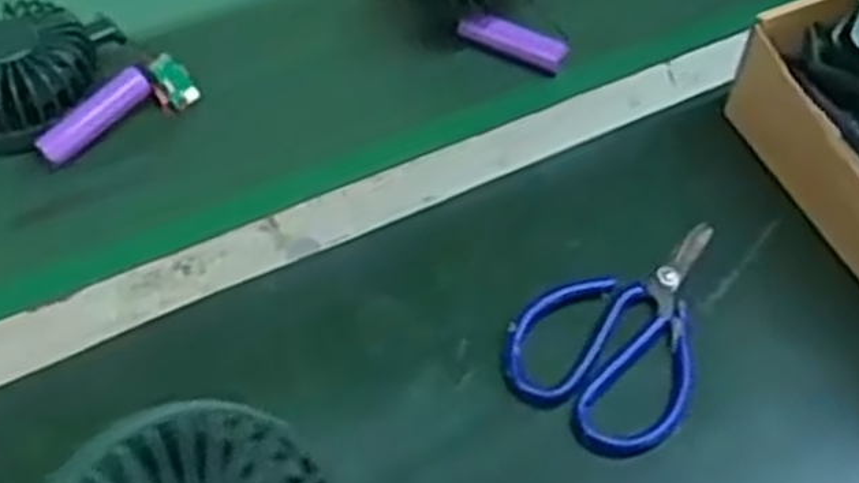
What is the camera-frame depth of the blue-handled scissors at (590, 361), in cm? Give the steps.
Edges: (507, 387), (713, 229)
Real size across the line of sight ≈ 11.9 cm
Apparent size = √((713 − 507)² + (387 − 229)²) = 260 px
Focal length ≈ 1090 px
Distance from the camera = focal length × real size ÷ apparent size = 1090 × 11.9 ÷ 260 = 49.9 cm
